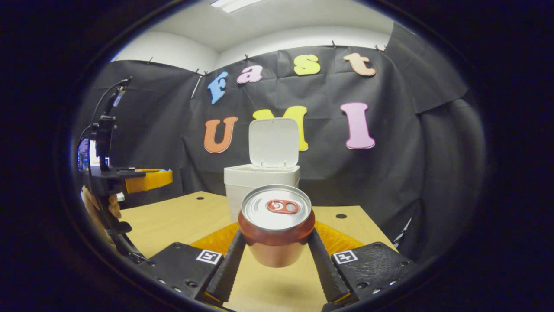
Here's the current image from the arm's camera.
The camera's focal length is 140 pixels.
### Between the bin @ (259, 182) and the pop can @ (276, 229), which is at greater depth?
The bin, I'd say.

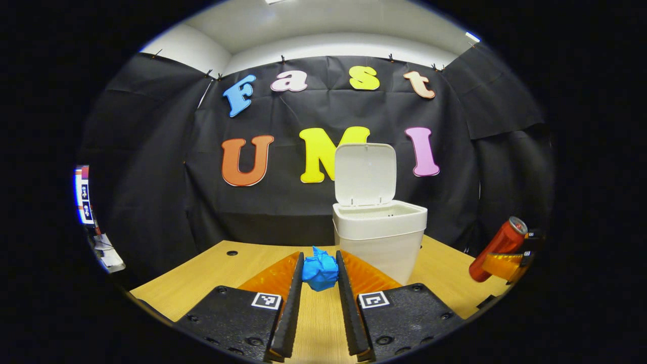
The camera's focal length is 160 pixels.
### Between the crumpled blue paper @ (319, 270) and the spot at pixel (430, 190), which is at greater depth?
The spot at pixel (430, 190), I'd say.

